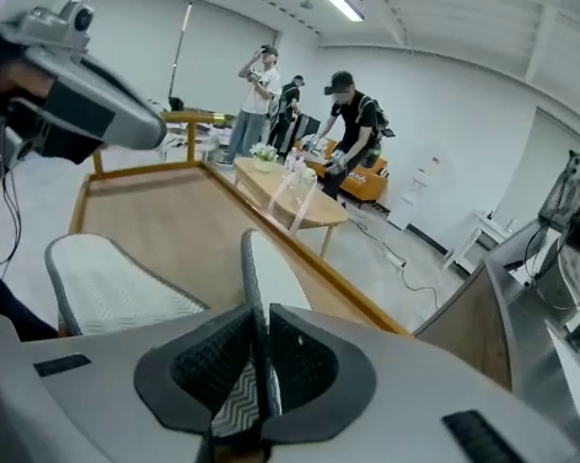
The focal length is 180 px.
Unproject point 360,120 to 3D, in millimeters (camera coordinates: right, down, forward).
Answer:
(647, -950, 1458)

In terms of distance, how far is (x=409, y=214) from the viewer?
2439mm

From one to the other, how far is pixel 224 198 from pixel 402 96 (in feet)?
11.119

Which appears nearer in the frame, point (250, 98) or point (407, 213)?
point (250, 98)

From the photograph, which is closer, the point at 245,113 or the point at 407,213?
the point at 245,113

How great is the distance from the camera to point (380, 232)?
7.295 feet

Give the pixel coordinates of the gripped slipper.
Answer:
(262, 270)

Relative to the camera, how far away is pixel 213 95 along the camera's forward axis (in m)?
2.676

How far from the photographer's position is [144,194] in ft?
0.921

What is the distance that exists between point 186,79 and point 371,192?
3579mm

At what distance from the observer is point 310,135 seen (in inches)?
137.24

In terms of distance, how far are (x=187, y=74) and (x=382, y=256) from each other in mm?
3868

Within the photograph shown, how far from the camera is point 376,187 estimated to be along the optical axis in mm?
2760

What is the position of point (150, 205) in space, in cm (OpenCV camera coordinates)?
(-24.0, -4.2, 26.5)

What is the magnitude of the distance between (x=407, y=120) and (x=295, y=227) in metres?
2.837

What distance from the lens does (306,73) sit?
3.186 metres

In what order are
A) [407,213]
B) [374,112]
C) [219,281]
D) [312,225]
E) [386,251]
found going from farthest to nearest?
[407,213], [386,251], [374,112], [312,225], [219,281]

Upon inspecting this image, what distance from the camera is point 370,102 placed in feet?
4.484
